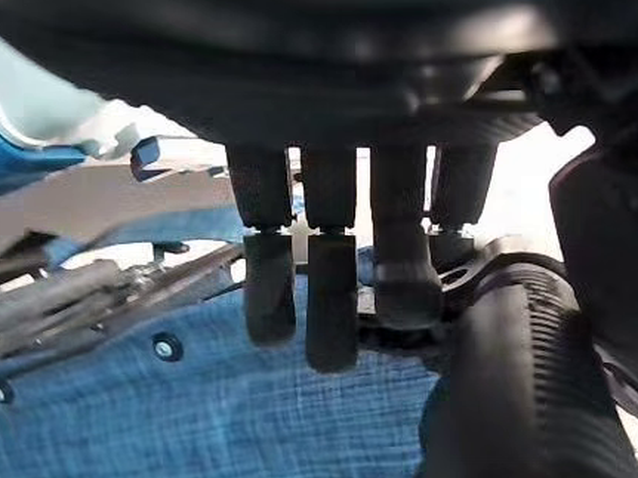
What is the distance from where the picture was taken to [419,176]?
116 mm

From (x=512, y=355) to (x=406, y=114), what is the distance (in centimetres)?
4.2

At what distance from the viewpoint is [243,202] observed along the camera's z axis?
0.130 m

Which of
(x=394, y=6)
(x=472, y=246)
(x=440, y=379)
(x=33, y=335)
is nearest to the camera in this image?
(x=394, y=6)

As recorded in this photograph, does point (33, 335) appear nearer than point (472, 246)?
No

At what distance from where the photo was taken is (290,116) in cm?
7.6

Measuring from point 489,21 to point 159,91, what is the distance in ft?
0.151

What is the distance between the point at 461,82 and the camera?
0.064m

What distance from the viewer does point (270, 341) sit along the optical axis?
0.126 m

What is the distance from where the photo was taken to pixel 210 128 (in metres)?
0.081

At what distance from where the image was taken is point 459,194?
12.0cm

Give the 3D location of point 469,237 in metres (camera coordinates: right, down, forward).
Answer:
(0.043, -0.001, 0.124)

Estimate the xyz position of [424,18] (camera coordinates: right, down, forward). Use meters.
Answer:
(0.012, -0.024, 0.053)

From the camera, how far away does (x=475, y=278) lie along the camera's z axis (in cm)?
10.4

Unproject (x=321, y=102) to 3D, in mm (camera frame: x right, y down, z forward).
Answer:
(1, -20, 70)

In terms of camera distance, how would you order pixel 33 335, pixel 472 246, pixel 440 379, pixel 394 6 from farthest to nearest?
pixel 33 335 > pixel 472 246 > pixel 440 379 > pixel 394 6

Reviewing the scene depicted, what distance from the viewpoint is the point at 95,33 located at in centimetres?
6.1

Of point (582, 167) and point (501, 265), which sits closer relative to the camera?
point (582, 167)

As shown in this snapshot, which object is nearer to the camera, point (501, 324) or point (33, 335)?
point (501, 324)

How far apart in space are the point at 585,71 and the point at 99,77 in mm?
65

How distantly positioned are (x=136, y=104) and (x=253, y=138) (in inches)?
0.73

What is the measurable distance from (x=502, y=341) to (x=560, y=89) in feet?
0.122
